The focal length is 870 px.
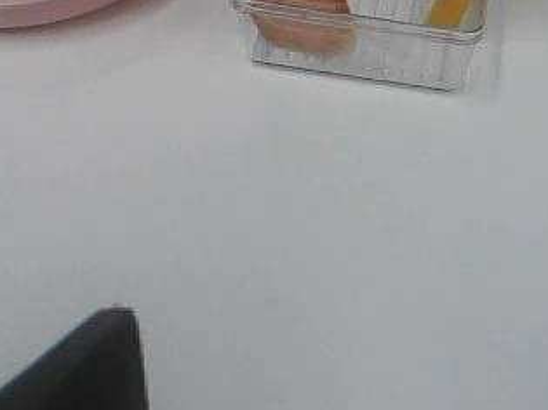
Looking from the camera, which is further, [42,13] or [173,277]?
[42,13]

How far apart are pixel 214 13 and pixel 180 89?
0.204ft

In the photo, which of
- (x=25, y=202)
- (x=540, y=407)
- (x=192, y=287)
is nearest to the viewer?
(x=540, y=407)

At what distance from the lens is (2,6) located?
0.471 metres

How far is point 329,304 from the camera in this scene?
1.285 feet

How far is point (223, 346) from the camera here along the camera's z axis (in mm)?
383

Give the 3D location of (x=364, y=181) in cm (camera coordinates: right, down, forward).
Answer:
(4.5, -1.1, 43.1)

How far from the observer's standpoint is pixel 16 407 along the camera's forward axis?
95mm

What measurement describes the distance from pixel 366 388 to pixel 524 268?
0.095 meters

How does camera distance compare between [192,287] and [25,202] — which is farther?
[25,202]

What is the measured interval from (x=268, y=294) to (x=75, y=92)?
161 millimetres

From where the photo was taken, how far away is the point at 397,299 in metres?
0.392

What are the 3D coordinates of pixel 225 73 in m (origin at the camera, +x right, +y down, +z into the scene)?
(-0.027, -0.072, 0.477)

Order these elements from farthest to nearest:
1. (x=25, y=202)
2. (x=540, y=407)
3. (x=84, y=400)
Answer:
(x=25, y=202) → (x=540, y=407) → (x=84, y=400)

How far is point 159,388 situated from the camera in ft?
1.228

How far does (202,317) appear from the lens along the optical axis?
392 mm

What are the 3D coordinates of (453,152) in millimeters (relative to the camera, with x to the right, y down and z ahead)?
(92, -27, 440)

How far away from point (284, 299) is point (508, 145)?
0.145m

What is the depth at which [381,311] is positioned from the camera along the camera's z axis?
38.9cm

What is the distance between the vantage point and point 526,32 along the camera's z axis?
0.489 metres

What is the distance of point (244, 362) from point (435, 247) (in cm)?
10.3

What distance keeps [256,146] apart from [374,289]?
10.1cm

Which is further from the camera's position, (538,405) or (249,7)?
(249,7)
